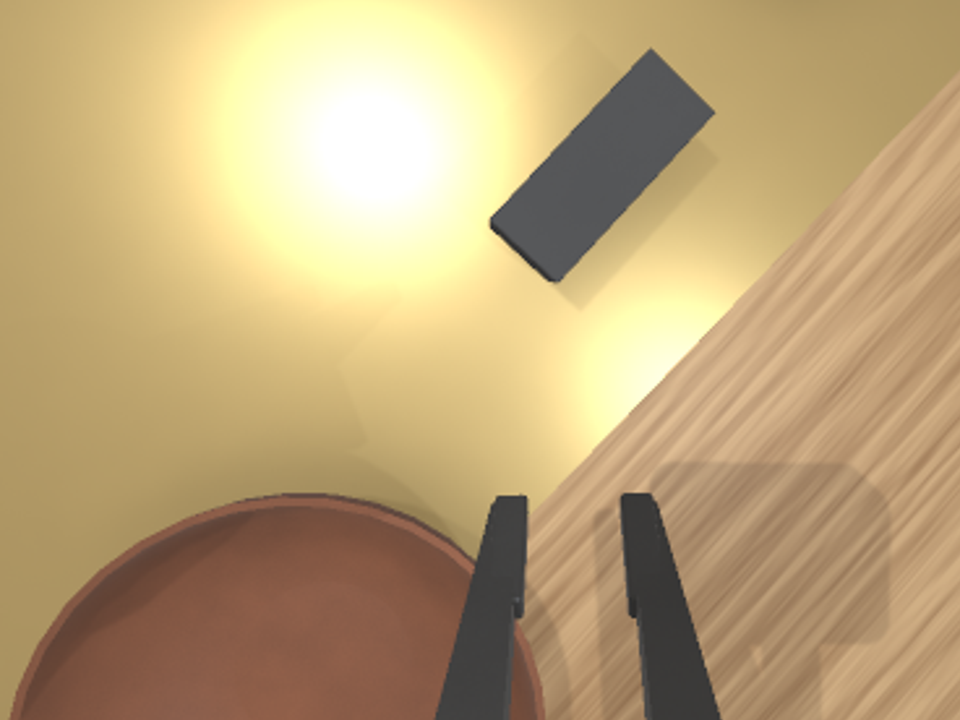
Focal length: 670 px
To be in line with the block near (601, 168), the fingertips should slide 1.2 cm to the right.
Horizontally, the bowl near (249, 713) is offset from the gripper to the left.
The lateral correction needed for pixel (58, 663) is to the left.
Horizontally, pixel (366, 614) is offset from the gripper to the left.
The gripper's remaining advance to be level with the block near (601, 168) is 13.1 cm.
